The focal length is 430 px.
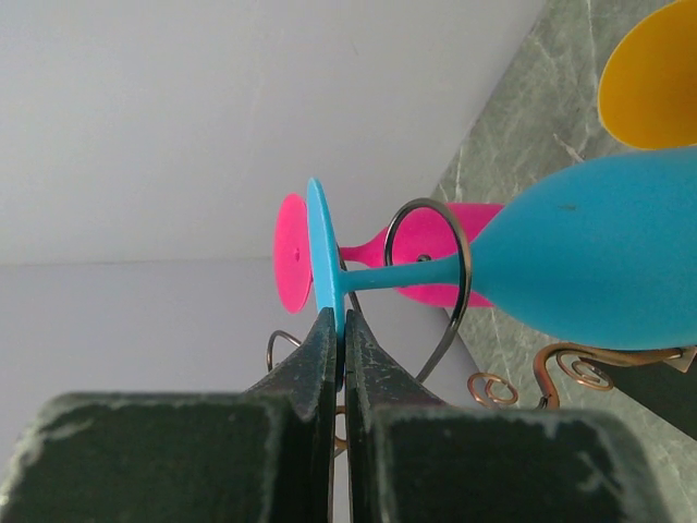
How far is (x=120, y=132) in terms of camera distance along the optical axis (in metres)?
0.435

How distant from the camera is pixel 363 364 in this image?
0.095 metres

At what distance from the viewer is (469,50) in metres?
0.505

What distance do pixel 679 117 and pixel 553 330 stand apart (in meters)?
0.223

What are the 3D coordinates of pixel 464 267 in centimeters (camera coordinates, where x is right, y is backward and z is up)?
(4.2, -15.2, -0.1)

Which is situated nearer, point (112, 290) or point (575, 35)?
point (575, 35)

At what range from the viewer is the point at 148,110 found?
16.91 inches

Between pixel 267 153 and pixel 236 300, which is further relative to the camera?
pixel 236 300

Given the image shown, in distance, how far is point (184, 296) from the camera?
1.813 feet

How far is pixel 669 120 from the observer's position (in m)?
0.275

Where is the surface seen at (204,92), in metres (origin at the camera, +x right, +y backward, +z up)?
(-0.147, -0.435, 0.177)

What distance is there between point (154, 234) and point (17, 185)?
149mm

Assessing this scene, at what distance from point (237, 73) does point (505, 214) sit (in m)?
0.365

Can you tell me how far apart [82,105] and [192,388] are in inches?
12.22

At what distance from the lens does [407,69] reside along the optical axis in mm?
497

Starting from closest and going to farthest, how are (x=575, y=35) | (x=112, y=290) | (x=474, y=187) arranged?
(x=575, y=35)
(x=112, y=290)
(x=474, y=187)

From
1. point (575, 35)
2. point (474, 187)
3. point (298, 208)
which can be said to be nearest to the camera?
point (298, 208)

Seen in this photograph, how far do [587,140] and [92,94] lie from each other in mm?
499

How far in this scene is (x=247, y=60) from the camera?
42.7 centimetres

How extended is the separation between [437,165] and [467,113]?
0.281 feet

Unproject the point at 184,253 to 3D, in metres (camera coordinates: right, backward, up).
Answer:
(-0.225, -0.587, 0.015)

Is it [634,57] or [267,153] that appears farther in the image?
[267,153]

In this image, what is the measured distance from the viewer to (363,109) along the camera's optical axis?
20.43 inches
